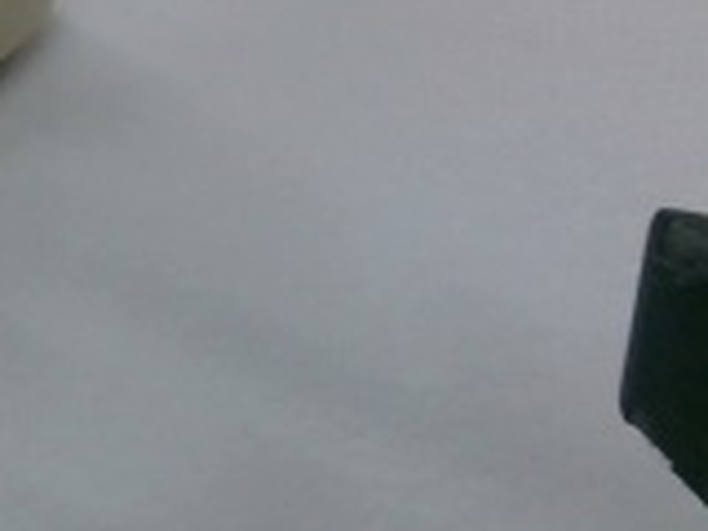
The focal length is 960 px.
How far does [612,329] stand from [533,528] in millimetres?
43

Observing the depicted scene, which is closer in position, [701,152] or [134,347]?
[134,347]

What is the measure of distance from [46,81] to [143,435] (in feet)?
0.307

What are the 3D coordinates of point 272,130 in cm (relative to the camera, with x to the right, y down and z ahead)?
(-1.7, -2.9, 20.4)

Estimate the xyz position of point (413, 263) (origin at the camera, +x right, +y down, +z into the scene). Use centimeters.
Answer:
(1.0, -0.1, 18.5)

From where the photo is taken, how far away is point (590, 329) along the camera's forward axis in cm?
18.0

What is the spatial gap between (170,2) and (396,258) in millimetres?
95

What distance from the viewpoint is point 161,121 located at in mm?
201

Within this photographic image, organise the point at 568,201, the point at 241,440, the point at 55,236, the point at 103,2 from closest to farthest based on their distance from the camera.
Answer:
1. the point at 241,440
2. the point at 55,236
3. the point at 568,201
4. the point at 103,2

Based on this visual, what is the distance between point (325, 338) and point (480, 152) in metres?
0.060

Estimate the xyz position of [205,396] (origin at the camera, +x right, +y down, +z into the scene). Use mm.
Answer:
(-24, 21, 158)

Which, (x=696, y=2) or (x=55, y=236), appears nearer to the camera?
(x=55, y=236)

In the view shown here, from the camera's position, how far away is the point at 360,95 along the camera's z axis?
215mm

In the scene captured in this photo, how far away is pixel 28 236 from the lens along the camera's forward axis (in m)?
0.174

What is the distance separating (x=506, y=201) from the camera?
0.199m

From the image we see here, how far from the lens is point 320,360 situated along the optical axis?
16.7 centimetres

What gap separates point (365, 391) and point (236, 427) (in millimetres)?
22

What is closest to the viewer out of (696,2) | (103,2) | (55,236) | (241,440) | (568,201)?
(241,440)

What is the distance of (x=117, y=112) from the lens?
0.201 m

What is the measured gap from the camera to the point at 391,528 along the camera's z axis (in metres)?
0.149

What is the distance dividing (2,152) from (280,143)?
0.058 m

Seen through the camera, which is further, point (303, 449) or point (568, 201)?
point (568, 201)

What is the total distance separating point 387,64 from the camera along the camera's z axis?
0.737 feet
